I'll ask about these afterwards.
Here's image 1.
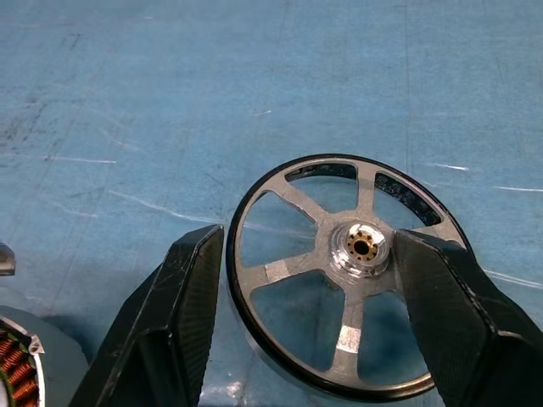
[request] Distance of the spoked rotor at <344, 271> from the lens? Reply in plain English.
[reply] The depth is 108 millimeters.
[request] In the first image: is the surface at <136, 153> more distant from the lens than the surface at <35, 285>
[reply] yes
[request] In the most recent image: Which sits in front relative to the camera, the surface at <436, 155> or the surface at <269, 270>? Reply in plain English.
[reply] The surface at <269, 270> is closest.
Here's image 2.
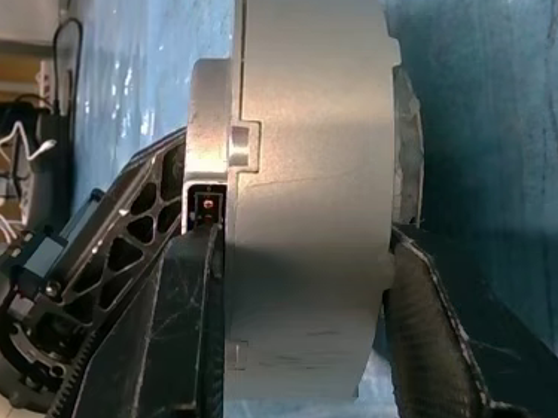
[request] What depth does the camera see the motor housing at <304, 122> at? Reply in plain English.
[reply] Around 88 millimeters.
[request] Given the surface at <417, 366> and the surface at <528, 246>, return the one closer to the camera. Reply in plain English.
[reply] Going with the surface at <417, 366>.
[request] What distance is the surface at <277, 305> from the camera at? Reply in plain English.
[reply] 93 millimeters.
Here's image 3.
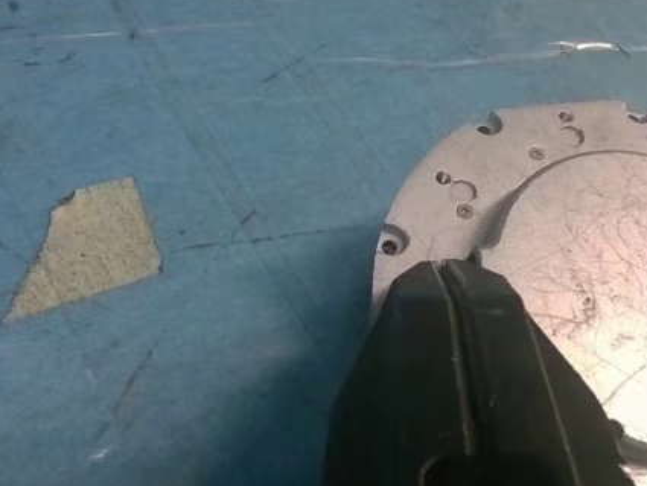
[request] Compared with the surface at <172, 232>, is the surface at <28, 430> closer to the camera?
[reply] yes
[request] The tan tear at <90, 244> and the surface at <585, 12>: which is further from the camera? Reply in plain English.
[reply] The surface at <585, 12>, it's more distant.
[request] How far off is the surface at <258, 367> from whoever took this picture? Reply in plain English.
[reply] The depth is 122 millimeters.
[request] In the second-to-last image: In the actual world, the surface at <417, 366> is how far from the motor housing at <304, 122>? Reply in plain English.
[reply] About 37 millimeters apart.
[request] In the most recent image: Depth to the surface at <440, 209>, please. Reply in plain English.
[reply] Around 117 millimeters.
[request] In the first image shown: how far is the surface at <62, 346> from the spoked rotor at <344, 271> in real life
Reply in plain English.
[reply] Estimated: 101 millimeters.
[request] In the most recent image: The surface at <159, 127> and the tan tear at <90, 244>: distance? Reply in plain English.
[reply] Close to 36 millimeters.
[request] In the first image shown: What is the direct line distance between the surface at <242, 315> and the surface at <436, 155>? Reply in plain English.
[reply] It comes to 114 millimeters.
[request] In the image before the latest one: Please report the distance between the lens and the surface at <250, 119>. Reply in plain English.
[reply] Somewhere near 88 millimeters.
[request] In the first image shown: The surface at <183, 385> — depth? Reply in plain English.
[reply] I'd say 66 millimeters.
